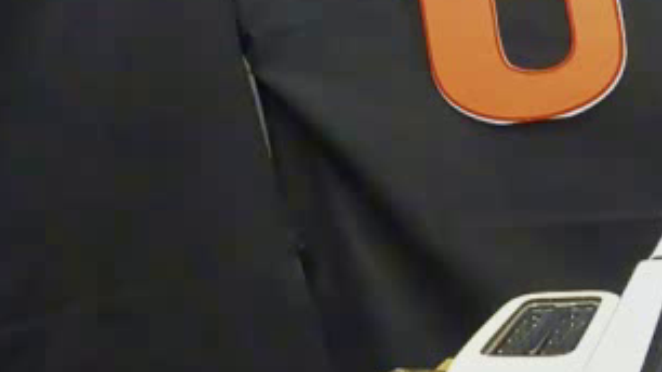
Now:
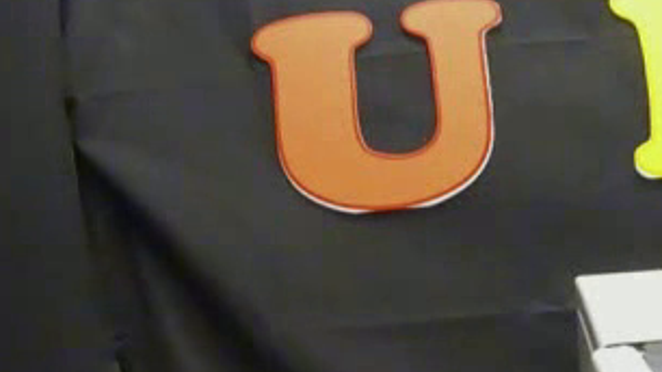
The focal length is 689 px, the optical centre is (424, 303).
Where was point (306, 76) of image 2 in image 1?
[449, 3]
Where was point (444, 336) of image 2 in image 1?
[588, 236]
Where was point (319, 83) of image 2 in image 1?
[461, 8]
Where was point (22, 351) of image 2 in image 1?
[213, 255]
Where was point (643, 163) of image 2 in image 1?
out of view
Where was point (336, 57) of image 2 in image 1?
out of view
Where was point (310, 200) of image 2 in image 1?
[462, 113]
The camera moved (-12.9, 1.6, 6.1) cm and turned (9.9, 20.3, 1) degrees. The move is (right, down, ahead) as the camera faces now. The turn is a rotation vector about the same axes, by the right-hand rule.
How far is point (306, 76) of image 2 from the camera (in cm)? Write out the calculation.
Match in image 1: (449, 3)
Lens distortion: too large to triangulate
Depth ≈ 80.8 cm
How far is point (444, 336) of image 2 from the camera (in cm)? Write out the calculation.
Match in image 1: (588, 236)
Lens distortion: too large to triangulate
Depth ≈ 84.0 cm
